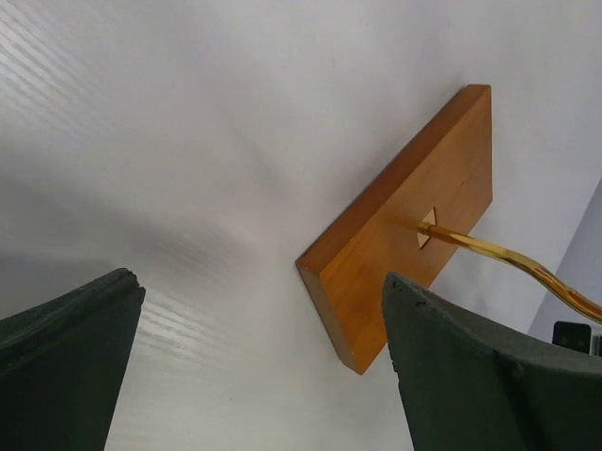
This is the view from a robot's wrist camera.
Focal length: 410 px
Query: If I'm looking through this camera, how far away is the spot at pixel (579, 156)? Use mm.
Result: 637 millimeters
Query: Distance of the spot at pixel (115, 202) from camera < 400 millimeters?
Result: Yes
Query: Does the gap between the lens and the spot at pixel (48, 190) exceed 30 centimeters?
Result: No
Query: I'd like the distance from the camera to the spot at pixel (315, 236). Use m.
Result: 0.248 meters
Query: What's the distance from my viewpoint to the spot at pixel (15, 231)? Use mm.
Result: 133 millimeters
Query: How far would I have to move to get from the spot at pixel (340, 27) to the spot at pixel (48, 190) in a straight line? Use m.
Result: 0.161 meters
